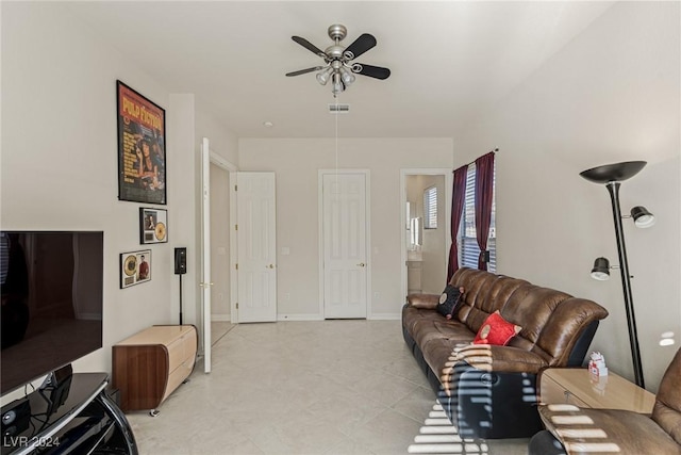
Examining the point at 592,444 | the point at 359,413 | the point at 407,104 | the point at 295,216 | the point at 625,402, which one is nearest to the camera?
the point at 592,444

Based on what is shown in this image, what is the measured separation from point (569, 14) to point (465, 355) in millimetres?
2501

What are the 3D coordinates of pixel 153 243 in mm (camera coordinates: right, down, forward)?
(-1862, 159, 3158)

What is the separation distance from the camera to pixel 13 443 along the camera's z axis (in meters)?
1.34

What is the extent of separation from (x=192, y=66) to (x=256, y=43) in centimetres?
79

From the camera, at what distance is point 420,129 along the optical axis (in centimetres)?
490

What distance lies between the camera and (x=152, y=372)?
258 cm

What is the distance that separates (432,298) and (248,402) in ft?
7.84

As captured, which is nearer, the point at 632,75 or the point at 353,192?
the point at 632,75

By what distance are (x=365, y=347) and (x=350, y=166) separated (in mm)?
2882

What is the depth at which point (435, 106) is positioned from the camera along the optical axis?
155 inches

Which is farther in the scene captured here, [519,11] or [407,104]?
[407,104]

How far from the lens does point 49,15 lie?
2033 mm

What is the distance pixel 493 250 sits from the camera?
3990mm

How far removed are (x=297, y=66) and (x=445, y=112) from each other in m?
2.18

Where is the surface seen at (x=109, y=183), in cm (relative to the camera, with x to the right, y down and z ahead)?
(-190, -36, 260)

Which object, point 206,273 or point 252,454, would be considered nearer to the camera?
point 252,454

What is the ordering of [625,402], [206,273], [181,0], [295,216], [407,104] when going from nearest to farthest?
1. [625,402]
2. [181,0]
3. [206,273]
4. [407,104]
5. [295,216]

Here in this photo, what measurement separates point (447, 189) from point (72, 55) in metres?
4.93

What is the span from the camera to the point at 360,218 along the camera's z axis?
534 centimetres

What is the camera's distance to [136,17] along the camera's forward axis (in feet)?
7.33

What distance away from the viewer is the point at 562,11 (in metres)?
2.20

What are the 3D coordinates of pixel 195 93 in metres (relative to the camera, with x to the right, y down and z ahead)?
(-1.61, -1.48, 3.50)
